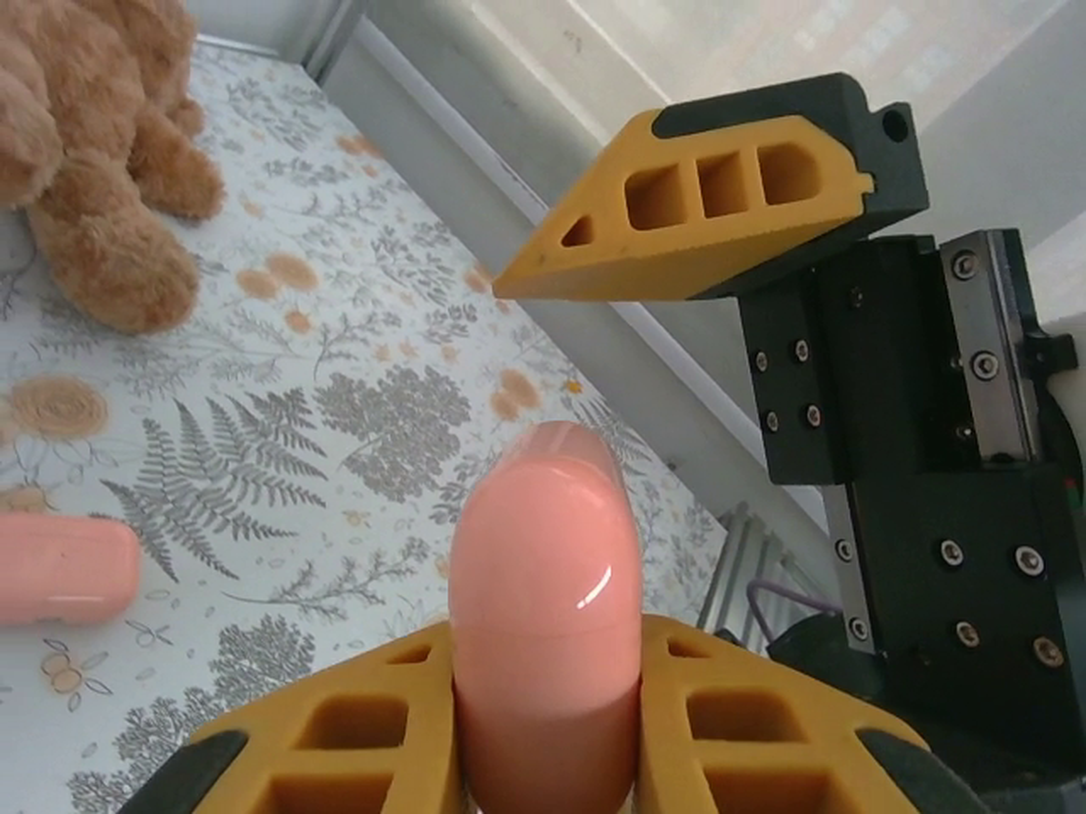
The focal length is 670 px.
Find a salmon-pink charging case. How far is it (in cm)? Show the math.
Pixel: (545, 563)
Edge pixels: (450, 618), (640, 618)
Apparent size = 640 - 450 = 190 px
Physical size ≈ 2.0 cm
Distance = focal length * physical size / apparent size = 670 * 2.0 / 190 = 7.1 cm
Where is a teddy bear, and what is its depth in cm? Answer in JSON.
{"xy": [99, 117], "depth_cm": 37.8}
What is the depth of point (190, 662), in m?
0.291
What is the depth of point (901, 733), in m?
0.064
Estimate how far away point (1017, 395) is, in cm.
12.4
